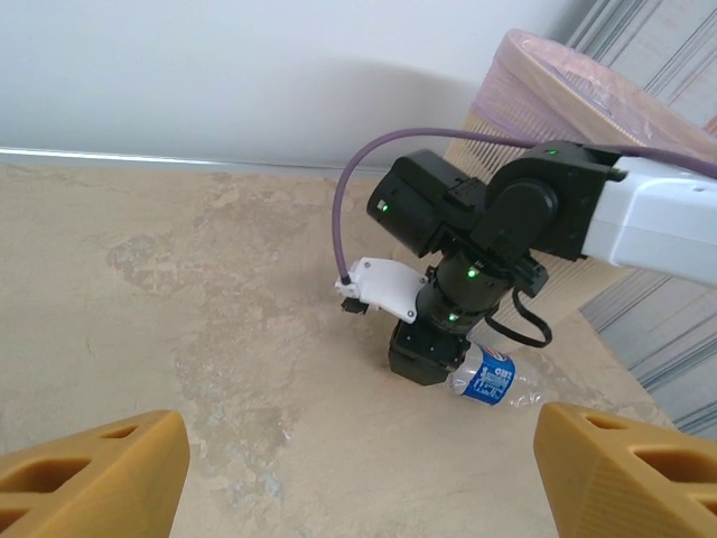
Query: How far does the arm still need to advance before the fingertips are even with the colourful label near (489, 386)?
Result: 11.4 inches
Query: Side offset from my fingertips to the colourful label near (489, 386)?
Result: Right 5.5 inches
